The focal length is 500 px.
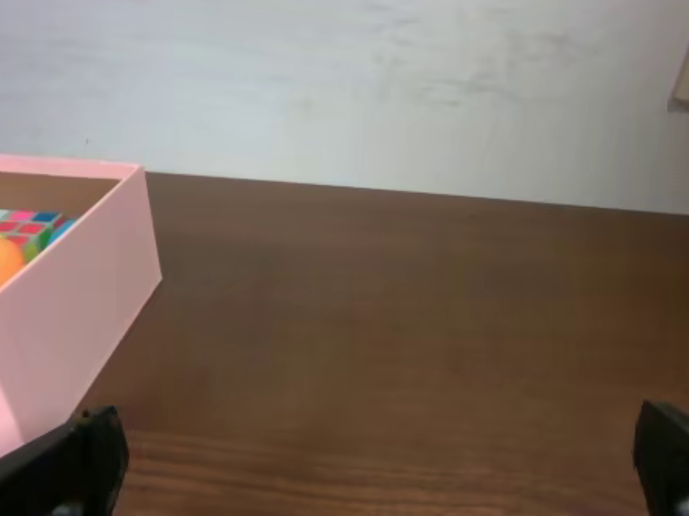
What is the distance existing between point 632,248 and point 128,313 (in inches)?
19.37

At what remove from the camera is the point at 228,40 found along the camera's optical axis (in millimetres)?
545

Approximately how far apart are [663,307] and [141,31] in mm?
594

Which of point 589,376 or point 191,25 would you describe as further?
point 191,25

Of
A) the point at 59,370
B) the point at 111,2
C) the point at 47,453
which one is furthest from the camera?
the point at 111,2

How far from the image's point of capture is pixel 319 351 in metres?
0.361

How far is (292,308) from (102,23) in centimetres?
39.5

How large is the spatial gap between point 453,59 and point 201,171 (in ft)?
1.078

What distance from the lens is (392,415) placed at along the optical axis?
31.5 cm

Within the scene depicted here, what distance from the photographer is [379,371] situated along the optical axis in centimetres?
34.7

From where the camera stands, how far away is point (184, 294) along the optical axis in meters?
0.412

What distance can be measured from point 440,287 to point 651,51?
35.5 centimetres

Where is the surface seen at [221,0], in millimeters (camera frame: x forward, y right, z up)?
(526, -129, 272)

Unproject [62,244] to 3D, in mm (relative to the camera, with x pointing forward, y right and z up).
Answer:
(284, -156, 8)

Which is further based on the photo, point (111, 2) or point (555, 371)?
point (111, 2)

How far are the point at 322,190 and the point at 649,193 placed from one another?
1.312ft

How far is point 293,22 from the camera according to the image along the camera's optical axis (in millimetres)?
530

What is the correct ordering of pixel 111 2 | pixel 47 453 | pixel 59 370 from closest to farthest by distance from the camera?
pixel 47 453 → pixel 59 370 → pixel 111 2

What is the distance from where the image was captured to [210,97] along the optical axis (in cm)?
57.9

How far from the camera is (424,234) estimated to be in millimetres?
519

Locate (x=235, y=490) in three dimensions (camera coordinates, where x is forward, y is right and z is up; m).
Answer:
(0.268, -0.057, -0.123)

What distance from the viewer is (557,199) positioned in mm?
607

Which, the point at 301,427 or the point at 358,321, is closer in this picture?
the point at 301,427
